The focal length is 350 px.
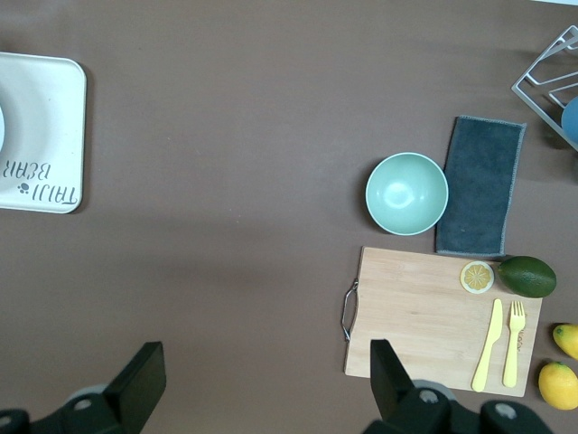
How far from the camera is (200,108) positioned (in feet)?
1.979

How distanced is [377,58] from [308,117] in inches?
6.12

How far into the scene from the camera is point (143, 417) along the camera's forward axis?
0.417 feet

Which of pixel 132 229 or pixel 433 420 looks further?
pixel 132 229

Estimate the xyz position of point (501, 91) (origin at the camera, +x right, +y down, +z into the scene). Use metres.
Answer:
(0.363, -0.218, 0.597)

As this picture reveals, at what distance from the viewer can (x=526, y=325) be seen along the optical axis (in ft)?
2.038

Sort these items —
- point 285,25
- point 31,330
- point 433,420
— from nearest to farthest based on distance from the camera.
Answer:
point 433,420, point 285,25, point 31,330

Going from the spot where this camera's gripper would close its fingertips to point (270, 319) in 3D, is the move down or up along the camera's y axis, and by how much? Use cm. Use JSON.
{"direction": "down", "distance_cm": 12.4}

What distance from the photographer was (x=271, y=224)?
2.031 feet

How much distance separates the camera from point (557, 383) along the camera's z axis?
0.605 m

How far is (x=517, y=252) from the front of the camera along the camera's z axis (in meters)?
0.619

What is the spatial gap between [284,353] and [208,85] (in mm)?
496

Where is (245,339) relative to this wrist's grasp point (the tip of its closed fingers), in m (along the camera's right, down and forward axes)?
(-0.073, 0.161, 0.473)

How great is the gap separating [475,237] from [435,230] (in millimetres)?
71

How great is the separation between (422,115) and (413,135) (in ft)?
0.122

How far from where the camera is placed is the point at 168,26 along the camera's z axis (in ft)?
1.942

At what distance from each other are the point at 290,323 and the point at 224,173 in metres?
0.293

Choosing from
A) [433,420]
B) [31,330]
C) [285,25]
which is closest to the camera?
[433,420]

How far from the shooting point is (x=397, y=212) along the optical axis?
601mm

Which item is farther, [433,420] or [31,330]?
[31,330]

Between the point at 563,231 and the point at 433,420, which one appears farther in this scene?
the point at 563,231

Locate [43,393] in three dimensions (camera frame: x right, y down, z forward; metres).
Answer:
(-0.462, 0.328, 0.648)

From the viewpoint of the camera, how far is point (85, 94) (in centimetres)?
59.9

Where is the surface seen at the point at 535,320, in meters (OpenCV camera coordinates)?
(0.438, 0.183, 0.621)

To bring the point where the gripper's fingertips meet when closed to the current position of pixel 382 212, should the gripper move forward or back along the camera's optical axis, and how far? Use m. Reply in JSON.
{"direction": "forward", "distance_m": 0.432}

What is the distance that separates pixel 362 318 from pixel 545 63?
1.770ft

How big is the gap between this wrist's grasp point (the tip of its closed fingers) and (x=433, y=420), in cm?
8.6
